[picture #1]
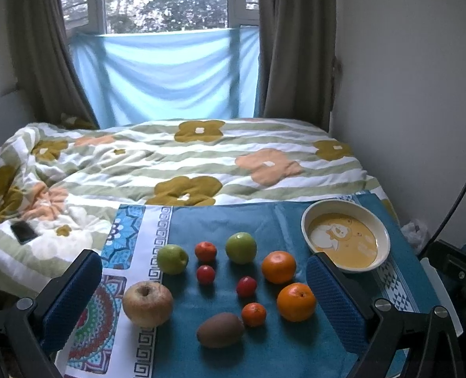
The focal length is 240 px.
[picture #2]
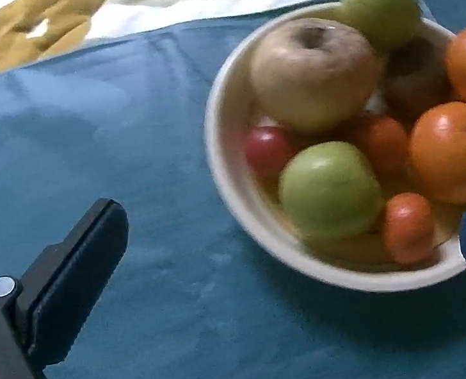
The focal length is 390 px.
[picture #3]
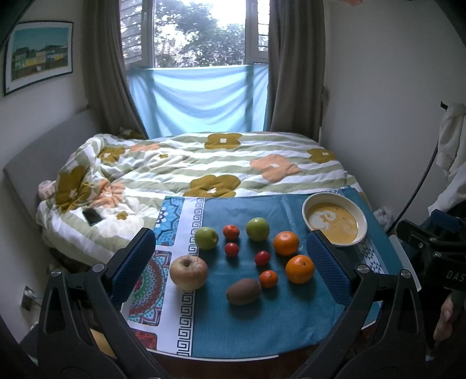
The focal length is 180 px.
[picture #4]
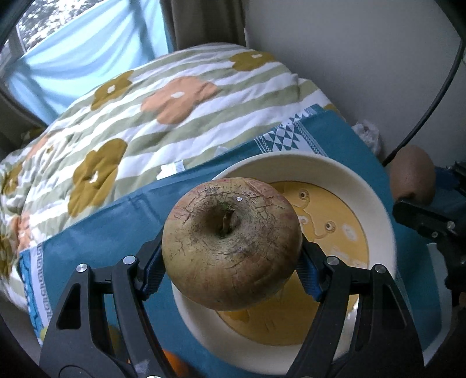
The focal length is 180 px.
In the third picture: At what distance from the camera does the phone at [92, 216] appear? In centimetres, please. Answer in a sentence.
It's about 66.6 cm away.
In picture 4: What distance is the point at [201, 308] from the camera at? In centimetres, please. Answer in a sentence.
Its depth is about 11.3 cm.
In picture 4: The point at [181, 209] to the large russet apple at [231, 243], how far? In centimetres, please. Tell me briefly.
Estimated: 2.8 cm.
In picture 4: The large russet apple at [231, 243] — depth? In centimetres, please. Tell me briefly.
6.5 cm from the camera.
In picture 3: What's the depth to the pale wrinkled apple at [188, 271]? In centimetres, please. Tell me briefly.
27.2 cm from the camera.
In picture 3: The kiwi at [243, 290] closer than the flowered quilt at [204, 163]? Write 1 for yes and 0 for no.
1
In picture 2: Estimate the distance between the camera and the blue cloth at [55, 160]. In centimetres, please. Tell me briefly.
Estimated at 25.5 cm.
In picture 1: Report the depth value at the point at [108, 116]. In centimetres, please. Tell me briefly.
Depth: 154.4 cm.
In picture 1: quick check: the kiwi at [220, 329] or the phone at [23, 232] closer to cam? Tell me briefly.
Closer: the kiwi
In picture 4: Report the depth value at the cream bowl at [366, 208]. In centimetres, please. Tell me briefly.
Estimated at 13.5 cm.
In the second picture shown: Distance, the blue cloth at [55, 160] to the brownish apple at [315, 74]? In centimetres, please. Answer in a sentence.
It comes to 18.3 cm.
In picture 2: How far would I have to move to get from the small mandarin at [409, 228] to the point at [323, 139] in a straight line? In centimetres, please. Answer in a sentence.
I'd say 6.9 cm.
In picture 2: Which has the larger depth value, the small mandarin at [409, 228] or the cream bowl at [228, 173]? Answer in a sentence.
I'd go with the cream bowl.
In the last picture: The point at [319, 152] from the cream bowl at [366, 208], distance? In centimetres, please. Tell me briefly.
Just about 9.1 cm.
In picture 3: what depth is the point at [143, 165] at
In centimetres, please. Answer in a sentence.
I'd estimate 102.7 cm.
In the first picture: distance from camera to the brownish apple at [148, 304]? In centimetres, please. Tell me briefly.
Around 27.6 cm.
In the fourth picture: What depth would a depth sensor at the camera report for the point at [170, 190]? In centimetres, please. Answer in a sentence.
I'd say 18.9 cm.
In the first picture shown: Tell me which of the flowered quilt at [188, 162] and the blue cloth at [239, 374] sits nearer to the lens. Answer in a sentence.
The blue cloth is closest.
